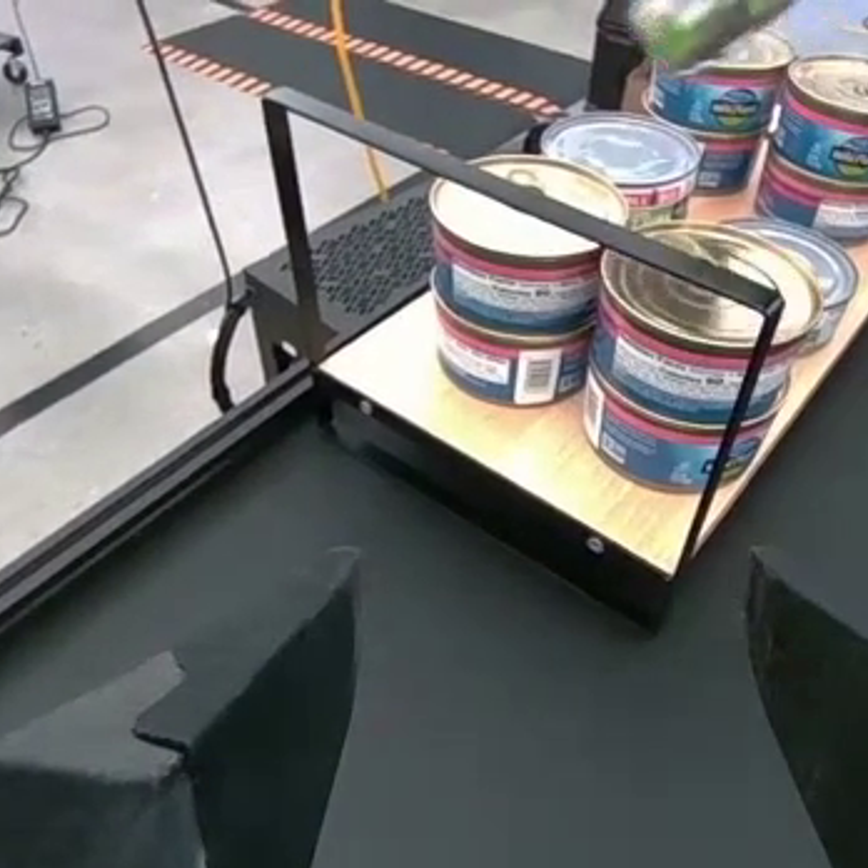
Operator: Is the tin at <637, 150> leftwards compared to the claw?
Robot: no
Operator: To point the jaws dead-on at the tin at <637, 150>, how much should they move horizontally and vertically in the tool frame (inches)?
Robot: right 3.0 in, up 2.4 in
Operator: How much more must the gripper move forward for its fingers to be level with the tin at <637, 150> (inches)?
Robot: approx. 14.6 in
